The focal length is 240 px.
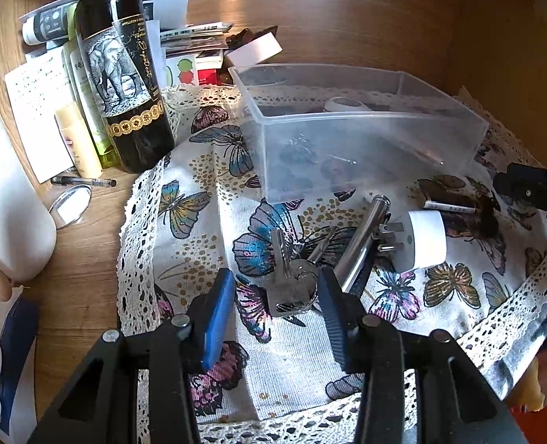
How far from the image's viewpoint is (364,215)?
17.6 cm

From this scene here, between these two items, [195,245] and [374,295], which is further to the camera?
[195,245]

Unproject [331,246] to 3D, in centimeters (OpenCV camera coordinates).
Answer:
(3.9, 1.7, 16.1)

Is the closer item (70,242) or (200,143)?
(70,242)

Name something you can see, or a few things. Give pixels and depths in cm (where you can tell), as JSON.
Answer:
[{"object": "chrome metal rod", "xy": [362, 242], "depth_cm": 15.5}, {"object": "clear plastic bin", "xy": [356, 129]}, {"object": "white plug adapter", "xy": [422, 239], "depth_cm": 12.6}, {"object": "butterfly cloth", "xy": [205, 211], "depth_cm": 18.0}, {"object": "wine bottle", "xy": [125, 73], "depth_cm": 15.3}]

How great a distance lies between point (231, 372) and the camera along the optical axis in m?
0.102

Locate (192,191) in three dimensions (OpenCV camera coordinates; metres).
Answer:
(-0.070, -0.026, 0.200)

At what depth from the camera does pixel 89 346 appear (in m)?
0.113

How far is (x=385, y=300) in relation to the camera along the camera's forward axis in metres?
0.132

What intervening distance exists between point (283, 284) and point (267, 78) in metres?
0.240

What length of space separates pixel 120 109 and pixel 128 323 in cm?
18.0

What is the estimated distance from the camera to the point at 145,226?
0.173 meters

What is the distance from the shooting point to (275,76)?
25.4 centimetres

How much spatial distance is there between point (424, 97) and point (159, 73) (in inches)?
13.07

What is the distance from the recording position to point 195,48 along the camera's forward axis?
21.6 centimetres

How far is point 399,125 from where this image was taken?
151 mm

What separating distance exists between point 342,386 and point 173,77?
0.324 meters

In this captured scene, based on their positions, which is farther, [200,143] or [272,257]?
[200,143]
